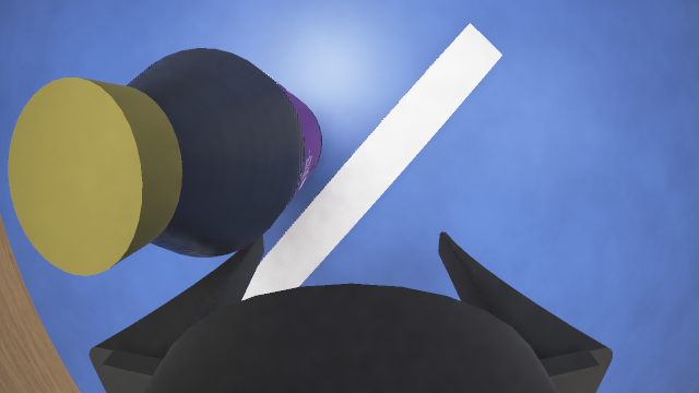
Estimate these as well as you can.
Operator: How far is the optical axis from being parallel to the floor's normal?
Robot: Approx. 10 deg.
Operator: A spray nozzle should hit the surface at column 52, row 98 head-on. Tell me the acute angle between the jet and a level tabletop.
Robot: Approx. 90 deg.
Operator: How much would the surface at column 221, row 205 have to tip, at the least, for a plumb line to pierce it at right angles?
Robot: Approx. 64 deg.
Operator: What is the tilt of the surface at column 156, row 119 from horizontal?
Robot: Approx. 90 deg.
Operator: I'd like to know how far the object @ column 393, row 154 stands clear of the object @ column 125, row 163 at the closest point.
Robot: Approx. 1.1 centimetres.
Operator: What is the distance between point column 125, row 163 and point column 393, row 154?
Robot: Approx. 17.2 centimetres.
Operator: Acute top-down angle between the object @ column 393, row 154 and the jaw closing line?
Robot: Approx. 49 deg.
